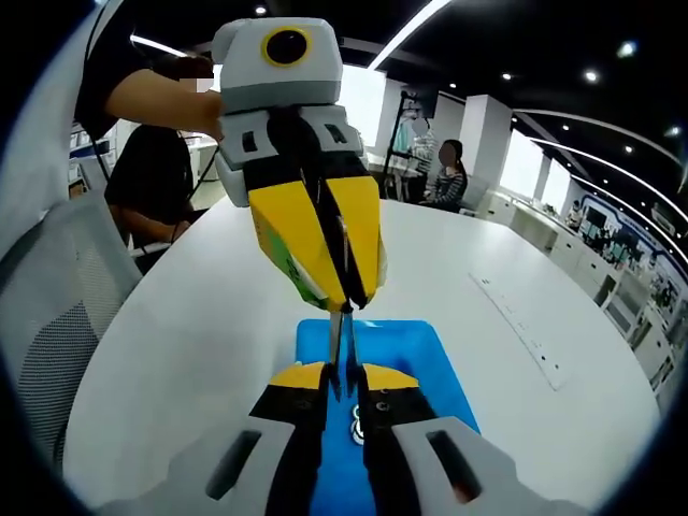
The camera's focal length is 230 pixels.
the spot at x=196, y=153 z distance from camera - 2719 millimetres.
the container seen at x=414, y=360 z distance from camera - 200 millimetres.
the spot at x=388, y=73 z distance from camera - 3218 millimetres.
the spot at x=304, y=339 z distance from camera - 169 millimetres.
